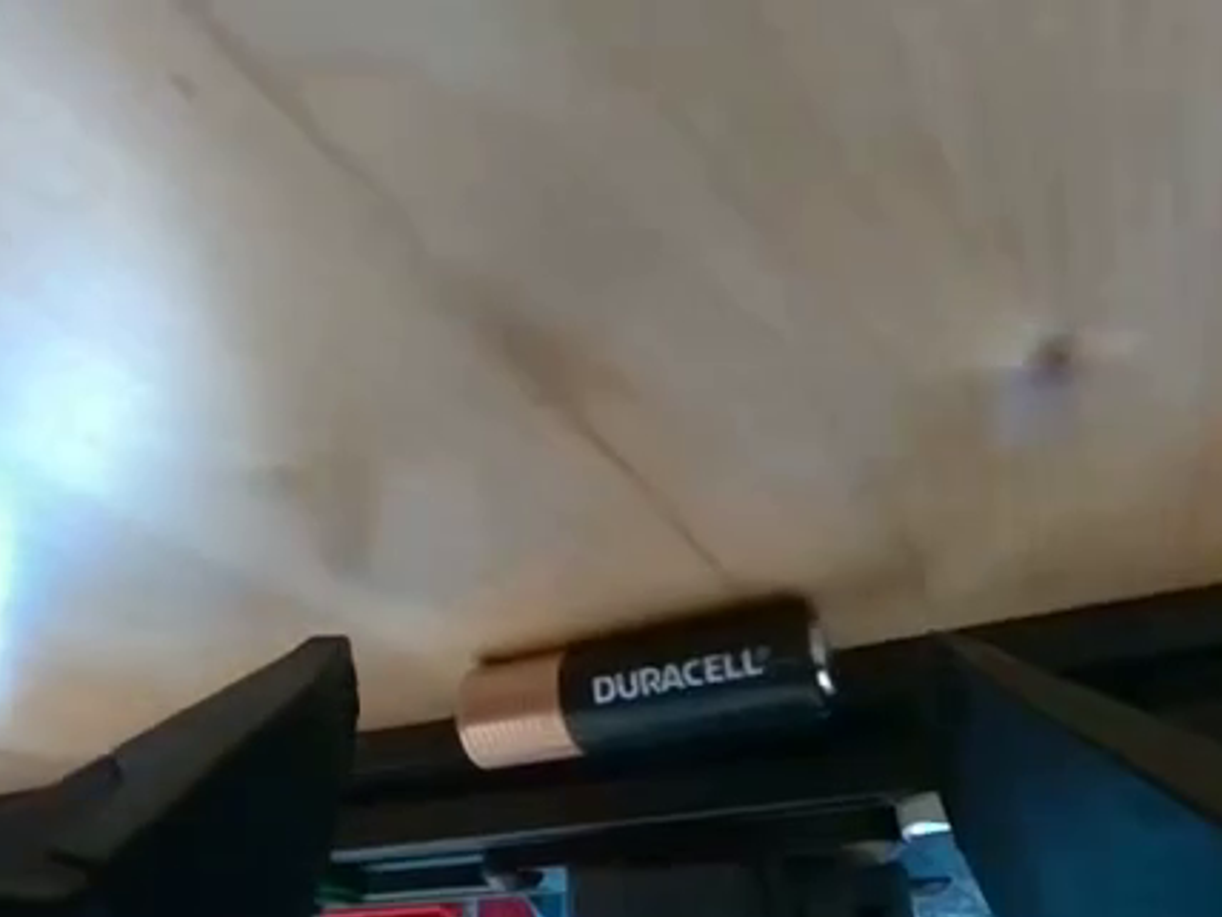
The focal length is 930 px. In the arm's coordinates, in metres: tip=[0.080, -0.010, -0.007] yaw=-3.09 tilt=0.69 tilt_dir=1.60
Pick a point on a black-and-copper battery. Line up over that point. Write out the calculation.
Black-and-copper battery: at (646, 687)
Spot straight below the gripper: (649, 604)
Error right in the picture ≈ 0.000 m
Error up in the picture ≈ -0.010 m
Picture right, in the arm's axes = (cos(yaw), sin(yaw)) = (cos(-3.09), sin(-3.09)) = (-0.999, -0.052)
Picture up, in the arm's axes = (-sin(yaw), cos(yaw)) = (0.052, -0.999)
Move = error right × picture right + error up × picture up = 0.000 × (-0.999, -0.052) + (-0.010) × (0.052, -0.999) = (-0.001, 0.010) m
Goal = tip + move = (0.080, -0.010) + (-0.001, 0.010) = (0.079, 0.000) m
Length of the move = √((-0.001)² + 0.010²) = 0.010 m
Already lined up (within 0.02 m)? 0.010 < 0.02, so yes
